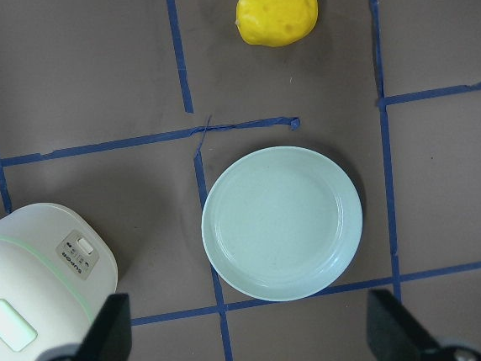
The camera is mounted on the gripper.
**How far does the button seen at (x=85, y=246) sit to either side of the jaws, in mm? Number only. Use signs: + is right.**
-156

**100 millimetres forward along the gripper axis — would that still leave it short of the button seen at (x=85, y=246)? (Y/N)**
Y

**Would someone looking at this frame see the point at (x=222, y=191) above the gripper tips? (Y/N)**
Y

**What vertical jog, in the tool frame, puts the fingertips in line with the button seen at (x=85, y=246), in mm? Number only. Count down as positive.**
67

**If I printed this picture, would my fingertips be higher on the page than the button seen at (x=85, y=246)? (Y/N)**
N

